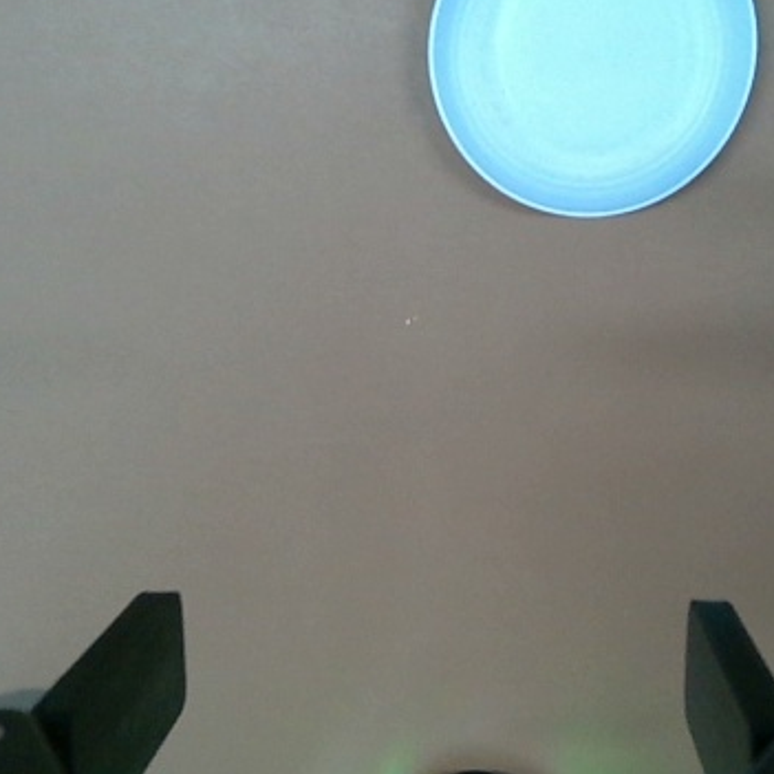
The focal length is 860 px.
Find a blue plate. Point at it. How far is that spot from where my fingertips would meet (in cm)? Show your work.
Where the fingertips would meet: at (436, 650), depth ≈ 16.4 cm
Blue plate: at (594, 31), depth ≈ 53.3 cm
Forward = object depth − fingertip depth = 53.3 − 16.4 = 36.9 cm
Right of the fingertips ≈ 7.6 cm
Down from the fingertips ≈ -24.7 cm
Straight-line distance = √(forward² + right² + down²) = √(36.9² + 7.6² + (-24.7)²) = 45.0 cm
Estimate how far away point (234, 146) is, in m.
0.57
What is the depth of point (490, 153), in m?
0.55
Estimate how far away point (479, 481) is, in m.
0.63
